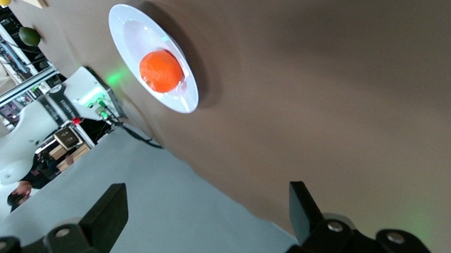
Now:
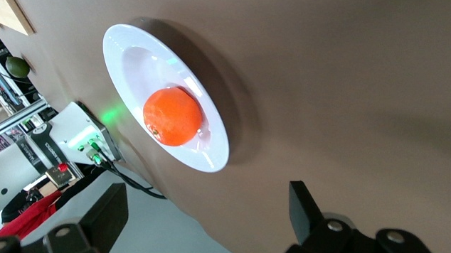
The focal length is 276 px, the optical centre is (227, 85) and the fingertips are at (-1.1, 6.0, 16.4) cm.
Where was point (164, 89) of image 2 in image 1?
[154, 52]
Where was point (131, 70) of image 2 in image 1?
[130, 38]
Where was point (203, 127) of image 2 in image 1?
[182, 79]
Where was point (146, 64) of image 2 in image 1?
[141, 33]
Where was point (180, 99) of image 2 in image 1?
[165, 59]
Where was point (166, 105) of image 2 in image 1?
[155, 62]
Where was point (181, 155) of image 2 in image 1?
[167, 101]
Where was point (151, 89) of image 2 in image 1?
[145, 52]
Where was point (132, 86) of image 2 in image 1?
[131, 49]
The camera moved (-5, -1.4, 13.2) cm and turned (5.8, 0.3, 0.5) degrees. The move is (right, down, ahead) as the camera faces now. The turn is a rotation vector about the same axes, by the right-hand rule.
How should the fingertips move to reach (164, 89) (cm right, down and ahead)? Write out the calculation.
Same point in image 1: (154, 52)
Lens distortion: small, but the point shifts too little to triangulate reliably
Estimated depth: about 33.0 cm
Right of the camera = (x - centre x) * depth / focal length = (164 - 227) * 33.0 / 276 = -7.5 cm
Down from the camera = (y - centre y) * depth / focal length = (89 - 85) * 33.0 / 276 = 0.5 cm
From the fingertips = (right, down, depth) - fingertips = (-7.5, 0.5, 33.0) - (-1.1, 6.0, 16.4) = (-6.4, -5.5, 16.6) cm
Would closing now pinch that exact spot? no
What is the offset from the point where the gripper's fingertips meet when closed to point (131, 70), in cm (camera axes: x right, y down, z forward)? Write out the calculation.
Same point in image 1: (130, 38)
Lens distortion: small
Corrected for the turn = (130, 38) rotated by (-5.8, -0.3, -0.5) degrees = (129, 67)
Disparity in y = 67 - 70 = -3 px, too small to triangulate
Estimated depth: about 37.2 cm
Right of the camera = (x - centre x) * depth / focal length = (131 - 227) * 37.2 / 276 = -12.9 cm
Down from the camera = (y - centre y) * depth / focal length = (70 - 85) * 37.2 / 276 = -2.0 cm
From the fingertips = (right, down, depth) - fingertips = (-12.9, -2.0, 37.2) - (-1.1, 6.0, 16.4) = (-11.8, -8.0, 20.8) cm
Would closing now pinch that exact spot? no
